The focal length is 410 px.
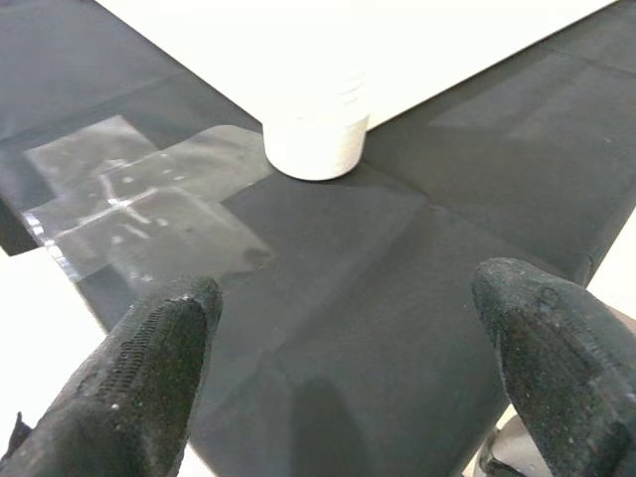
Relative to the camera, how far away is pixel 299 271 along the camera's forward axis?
0.183m

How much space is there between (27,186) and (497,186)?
0.843 feet

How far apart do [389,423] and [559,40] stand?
0.355 metres

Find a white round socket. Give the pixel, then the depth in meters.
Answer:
(316,139), 0.204 meters

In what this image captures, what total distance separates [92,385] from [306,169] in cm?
17.0

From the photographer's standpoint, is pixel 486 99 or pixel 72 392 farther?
pixel 486 99

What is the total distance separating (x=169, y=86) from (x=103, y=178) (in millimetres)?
96

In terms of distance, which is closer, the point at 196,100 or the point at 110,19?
the point at 196,100

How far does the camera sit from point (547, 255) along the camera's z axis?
0.638 ft

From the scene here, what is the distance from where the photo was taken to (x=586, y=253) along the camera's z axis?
0.652 ft

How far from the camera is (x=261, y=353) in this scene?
0.513 ft

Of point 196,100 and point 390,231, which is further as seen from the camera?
point 196,100

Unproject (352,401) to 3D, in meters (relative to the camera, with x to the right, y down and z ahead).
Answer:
(0.012, 0.060, 0.146)

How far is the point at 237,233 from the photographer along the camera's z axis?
19.7 centimetres

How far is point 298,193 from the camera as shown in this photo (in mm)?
216

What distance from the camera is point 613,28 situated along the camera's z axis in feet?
1.169

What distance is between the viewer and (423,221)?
206mm

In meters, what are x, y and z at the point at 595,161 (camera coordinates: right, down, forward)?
(0.167, -0.046, 0.243)
